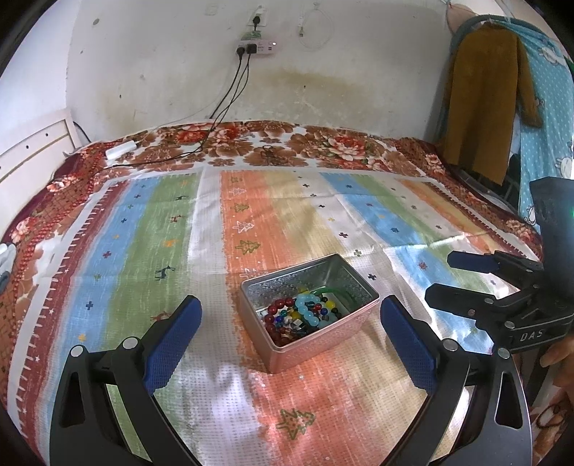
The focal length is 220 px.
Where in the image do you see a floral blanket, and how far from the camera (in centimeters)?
(322, 142), 91.1 centimeters

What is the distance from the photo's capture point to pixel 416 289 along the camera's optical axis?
1.081ft

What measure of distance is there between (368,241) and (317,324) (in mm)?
248

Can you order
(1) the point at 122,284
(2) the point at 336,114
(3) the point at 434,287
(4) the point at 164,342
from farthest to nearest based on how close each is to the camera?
(2) the point at 336,114
(1) the point at 122,284
(3) the point at 434,287
(4) the point at 164,342

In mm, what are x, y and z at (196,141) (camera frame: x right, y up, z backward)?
(-368, 371, -797)

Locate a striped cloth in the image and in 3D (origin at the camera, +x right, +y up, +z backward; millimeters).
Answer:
(142, 221), at (-309, 26, -404)

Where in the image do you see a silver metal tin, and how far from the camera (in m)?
(324,345), 0.226 m

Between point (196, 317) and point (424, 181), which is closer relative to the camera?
point (196, 317)

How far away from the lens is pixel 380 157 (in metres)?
0.936

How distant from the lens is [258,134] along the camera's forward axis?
884mm

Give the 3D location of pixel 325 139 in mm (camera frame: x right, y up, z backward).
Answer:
(173, 420, -926)

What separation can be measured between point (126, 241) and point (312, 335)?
378mm

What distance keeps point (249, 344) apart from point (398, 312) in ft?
0.673

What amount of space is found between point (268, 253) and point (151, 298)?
0.675ft

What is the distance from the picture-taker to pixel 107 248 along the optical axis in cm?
32.2

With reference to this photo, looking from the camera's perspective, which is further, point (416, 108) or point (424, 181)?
point (416, 108)

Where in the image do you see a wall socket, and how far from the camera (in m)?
(256, 47), 0.661 m

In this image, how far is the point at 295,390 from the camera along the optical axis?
0.198 m

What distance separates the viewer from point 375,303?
234mm

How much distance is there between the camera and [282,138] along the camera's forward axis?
89.2 cm

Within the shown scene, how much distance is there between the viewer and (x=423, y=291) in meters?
0.331
